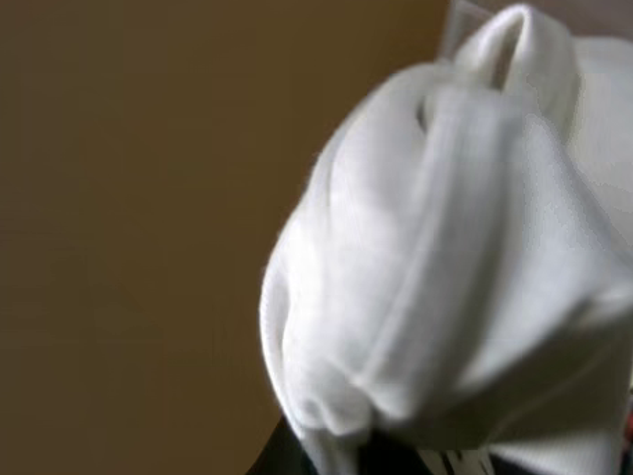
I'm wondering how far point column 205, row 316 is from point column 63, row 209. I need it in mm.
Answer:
~139 millimeters
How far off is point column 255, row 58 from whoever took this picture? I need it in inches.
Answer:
It's roughly 13.5 inches from the lens.
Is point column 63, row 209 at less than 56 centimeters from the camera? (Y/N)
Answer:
Y
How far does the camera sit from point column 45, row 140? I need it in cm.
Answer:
30.3 centimeters or so.
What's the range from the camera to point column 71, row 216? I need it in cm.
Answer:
I'd estimate 32.4 centimeters.
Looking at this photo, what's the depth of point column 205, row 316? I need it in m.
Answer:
0.394 meters from the camera.
